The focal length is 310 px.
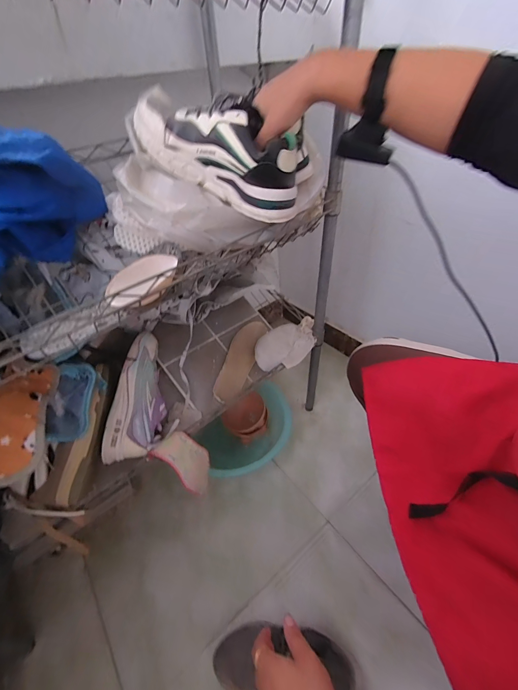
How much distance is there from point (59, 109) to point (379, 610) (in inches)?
43.85

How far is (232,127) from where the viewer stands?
39.4 cm

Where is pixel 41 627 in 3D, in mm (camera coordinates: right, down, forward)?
(-457, 596, 643)

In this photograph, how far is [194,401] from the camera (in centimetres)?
67.0

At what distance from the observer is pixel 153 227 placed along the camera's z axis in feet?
1.423

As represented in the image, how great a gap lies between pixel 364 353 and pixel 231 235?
0.333 m

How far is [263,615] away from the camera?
0.635 metres

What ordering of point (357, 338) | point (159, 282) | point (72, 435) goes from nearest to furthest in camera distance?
point (159, 282) < point (72, 435) < point (357, 338)

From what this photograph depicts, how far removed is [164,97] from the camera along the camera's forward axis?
0.470 metres

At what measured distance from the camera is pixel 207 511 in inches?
31.41

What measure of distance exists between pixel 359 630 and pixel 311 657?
0.361 metres

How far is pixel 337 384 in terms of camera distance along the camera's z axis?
1.050m

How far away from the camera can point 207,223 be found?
0.451 m

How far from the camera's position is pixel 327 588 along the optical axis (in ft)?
2.152

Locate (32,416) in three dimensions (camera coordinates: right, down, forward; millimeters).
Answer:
(-320, 102, 431)

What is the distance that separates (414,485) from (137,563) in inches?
25.17

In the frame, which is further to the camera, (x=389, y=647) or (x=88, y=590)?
(x=88, y=590)

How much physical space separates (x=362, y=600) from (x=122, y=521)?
58.7 centimetres

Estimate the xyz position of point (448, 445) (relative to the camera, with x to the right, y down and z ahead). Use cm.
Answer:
(30.1, 16.0, 48.5)

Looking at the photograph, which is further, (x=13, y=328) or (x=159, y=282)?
(x=13, y=328)

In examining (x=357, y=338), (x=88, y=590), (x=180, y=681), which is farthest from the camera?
(x=357, y=338)

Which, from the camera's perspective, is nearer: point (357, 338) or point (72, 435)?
point (72, 435)
